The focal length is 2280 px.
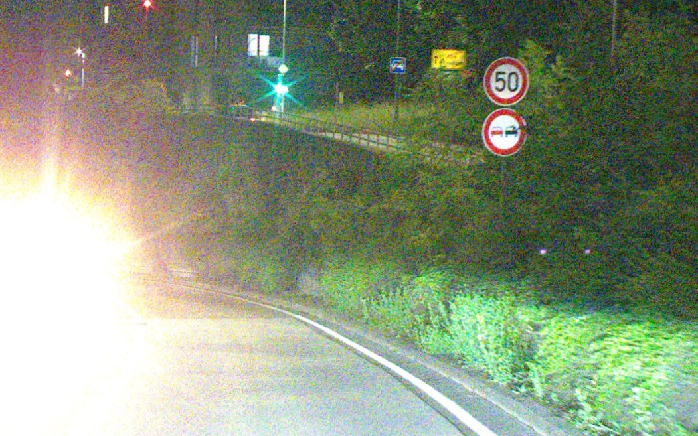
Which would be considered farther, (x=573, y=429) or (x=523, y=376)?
(x=523, y=376)

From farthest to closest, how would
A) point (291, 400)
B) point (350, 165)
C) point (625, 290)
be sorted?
1. point (350, 165)
2. point (291, 400)
3. point (625, 290)

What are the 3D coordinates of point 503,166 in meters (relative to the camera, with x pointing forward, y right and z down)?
(33.74, 2.29, -0.76)

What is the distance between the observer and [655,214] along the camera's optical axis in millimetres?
17800

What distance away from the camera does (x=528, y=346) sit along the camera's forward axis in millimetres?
24096

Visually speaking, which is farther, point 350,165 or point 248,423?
point 350,165

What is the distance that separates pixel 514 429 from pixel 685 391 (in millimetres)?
2667

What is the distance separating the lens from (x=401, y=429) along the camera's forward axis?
58.9 feet

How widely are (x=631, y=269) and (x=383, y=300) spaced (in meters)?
20.9

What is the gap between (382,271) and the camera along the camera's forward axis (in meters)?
39.7

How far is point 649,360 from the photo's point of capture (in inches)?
650

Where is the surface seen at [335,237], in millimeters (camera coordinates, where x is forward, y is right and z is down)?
(53125, -315, 450)

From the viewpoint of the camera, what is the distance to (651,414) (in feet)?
54.1

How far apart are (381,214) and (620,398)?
97.0ft

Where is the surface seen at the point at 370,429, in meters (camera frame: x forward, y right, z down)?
(17.89, 0.17, 1.66)

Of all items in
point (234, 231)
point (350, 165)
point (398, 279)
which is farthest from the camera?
point (234, 231)

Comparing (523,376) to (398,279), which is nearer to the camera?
(523,376)

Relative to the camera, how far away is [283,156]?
72.1 metres

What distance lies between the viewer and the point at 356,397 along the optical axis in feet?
71.3

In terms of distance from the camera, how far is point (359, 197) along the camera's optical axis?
49.4 metres

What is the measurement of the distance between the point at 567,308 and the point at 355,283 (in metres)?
23.3

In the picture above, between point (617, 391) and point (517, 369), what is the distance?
4.05 meters

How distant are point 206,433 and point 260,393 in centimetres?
442
